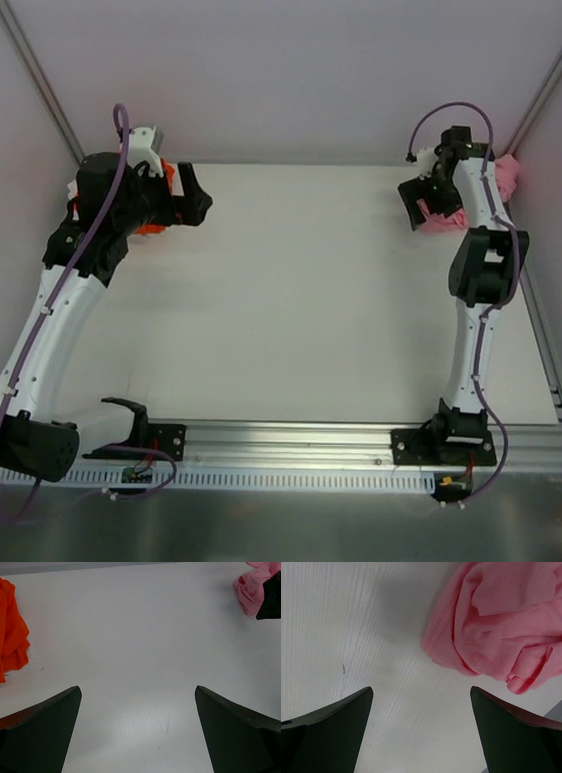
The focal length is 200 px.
> Which is the far one, point 251,739 or point 35,635?
Point 35,635
> Hey, which is nearer the camera, point 259,676 or point 30,670?
Point 30,670
> camera to point 96,657 distance pls
Roughly is fine.
48cm
> Where along the depth axis is point 100,633, counting from the camera? Roughly is fine.
50cm
> Is point 63,646 more than 20cm from where the picture was taken? Answer yes or no.
Yes
> How far is it from point 96,657 over to point 100,633? Roughly is fine.
6cm
